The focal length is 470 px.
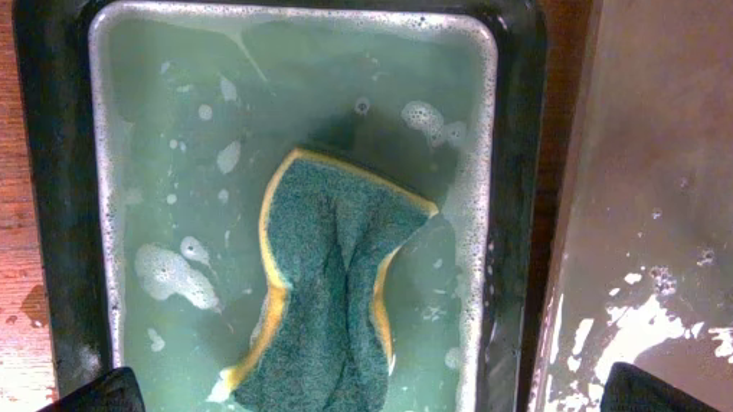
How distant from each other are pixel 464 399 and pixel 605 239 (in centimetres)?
10.8

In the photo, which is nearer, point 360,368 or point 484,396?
point 360,368

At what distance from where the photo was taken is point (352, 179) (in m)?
0.189

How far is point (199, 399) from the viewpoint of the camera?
0.225m

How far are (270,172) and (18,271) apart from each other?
12.6 cm

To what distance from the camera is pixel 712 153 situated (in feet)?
0.757

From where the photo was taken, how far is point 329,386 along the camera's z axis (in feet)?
0.634

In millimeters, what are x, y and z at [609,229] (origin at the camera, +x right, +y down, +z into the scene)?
(123, 12, 232)

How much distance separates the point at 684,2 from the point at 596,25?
45 mm

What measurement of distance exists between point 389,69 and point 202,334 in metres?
0.149

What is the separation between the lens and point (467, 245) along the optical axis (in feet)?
0.723

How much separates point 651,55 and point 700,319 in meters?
0.142

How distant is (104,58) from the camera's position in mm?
198

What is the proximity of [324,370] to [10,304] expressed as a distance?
0.152m

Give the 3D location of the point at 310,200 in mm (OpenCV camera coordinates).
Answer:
(-22, -2, 188)

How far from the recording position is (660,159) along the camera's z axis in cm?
22.9

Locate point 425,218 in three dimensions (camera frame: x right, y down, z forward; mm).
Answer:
(25, 5, 194)

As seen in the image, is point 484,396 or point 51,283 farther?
point 484,396

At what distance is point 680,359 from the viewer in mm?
245

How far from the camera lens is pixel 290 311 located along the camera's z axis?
0.194 metres
